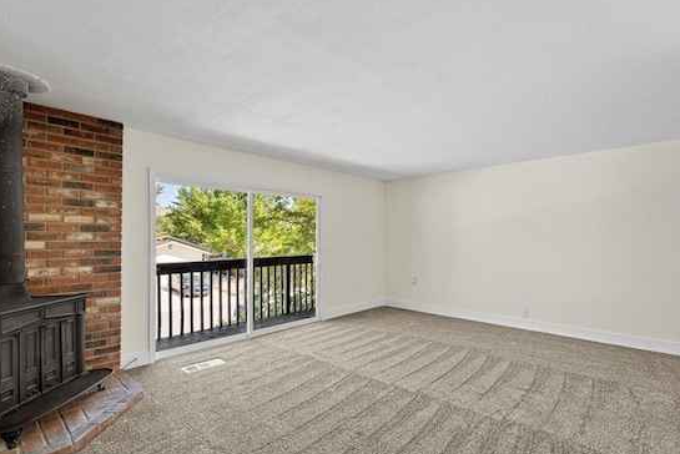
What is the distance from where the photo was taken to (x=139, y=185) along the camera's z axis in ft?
11.6

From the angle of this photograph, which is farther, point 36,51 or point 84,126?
point 84,126

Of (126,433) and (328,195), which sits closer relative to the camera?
(126,433)

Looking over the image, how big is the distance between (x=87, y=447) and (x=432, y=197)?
202 inches

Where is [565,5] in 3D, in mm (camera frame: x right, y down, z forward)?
(1038, -1012, 1597)

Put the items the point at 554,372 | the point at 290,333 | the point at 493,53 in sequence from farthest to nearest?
the point at 290,333
the point at 554,372
the point at 493,53

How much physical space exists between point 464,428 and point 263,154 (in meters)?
3.62

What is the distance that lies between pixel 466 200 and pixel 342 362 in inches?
129

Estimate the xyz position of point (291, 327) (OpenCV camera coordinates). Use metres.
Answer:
(-0.67, 1.40, 4.81)

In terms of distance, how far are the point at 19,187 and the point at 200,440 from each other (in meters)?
2.07

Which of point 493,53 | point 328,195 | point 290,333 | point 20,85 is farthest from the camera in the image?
point 328,195

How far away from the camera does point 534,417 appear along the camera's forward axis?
2.36 metres

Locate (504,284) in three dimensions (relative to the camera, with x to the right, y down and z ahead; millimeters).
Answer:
(2392, 847, 4929)

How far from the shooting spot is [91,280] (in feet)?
10.4

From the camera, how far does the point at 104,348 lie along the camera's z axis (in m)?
3.20

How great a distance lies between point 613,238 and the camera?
13.3 feet

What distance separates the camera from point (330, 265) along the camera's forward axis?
17.8ft

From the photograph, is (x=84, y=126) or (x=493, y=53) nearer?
(x=493, y=53)

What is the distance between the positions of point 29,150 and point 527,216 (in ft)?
17.8

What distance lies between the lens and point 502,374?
10.2 feet

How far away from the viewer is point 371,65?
2.16 metres

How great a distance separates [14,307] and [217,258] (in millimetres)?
2180

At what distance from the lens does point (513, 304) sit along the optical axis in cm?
482
